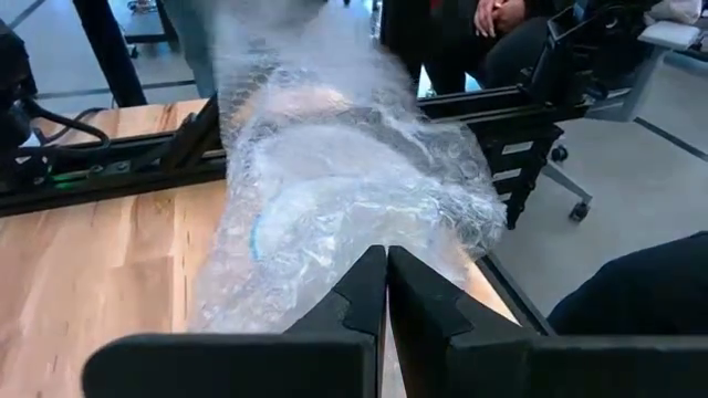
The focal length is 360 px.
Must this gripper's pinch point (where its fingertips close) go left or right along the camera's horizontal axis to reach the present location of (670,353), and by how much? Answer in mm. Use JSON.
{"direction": "right", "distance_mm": 20}

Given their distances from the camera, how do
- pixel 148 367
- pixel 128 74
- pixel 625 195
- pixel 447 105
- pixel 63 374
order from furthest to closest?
pixel 625 195, pixel 128 74, pixel 447 105, pixel 63 374, pixel 148 367

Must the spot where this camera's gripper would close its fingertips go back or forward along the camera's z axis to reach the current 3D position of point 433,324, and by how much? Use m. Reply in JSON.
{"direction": "back", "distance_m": 0.047}

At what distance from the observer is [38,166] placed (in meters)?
0.320

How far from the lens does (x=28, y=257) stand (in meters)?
0.282

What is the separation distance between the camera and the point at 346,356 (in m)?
0.034

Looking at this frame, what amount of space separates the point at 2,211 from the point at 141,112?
0.630 ft

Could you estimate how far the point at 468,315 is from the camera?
6.4 centimetres

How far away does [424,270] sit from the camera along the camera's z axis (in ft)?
0.281

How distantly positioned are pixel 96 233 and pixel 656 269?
0.605m

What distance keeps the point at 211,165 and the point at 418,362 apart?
0.317 m

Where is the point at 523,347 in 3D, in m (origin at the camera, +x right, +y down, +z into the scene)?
(0.017, 0.015, 0.036)

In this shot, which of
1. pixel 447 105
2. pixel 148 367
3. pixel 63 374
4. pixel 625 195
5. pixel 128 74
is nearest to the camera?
pixel 148 367

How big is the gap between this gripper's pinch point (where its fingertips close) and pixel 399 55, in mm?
272

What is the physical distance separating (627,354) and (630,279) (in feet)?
1.737

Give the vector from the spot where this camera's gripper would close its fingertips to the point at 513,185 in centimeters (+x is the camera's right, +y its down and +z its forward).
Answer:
(21.1, -4.4, 39.5)

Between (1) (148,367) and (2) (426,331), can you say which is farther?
(2) (426,331)

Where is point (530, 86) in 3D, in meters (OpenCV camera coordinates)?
(0.228, -0.152, 0.467)

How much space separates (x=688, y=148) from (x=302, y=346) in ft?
8.434

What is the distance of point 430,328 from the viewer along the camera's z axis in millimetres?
64

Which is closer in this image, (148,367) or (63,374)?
(148,367)

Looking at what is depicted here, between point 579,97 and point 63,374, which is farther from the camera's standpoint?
point 579,97

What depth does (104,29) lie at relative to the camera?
944mm

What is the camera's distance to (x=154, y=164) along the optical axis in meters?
0.336

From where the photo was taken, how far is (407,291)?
0.255ft

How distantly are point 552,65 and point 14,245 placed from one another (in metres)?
0.578

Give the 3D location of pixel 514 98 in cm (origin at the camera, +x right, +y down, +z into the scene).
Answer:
(20.9, -13.7, 47.1)
